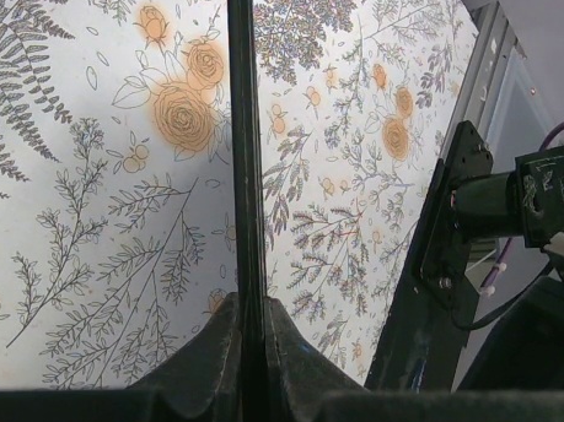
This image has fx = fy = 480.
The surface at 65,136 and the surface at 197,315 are 12.2 cm apart.
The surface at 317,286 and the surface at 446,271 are 17.5 cm apart.
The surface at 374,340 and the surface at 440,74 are 28.8 cm apart.
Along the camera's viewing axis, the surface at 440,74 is 51.2 cm out.
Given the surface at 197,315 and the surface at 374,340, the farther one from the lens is the surface at 374,340.
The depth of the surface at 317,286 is 35.1 cm.
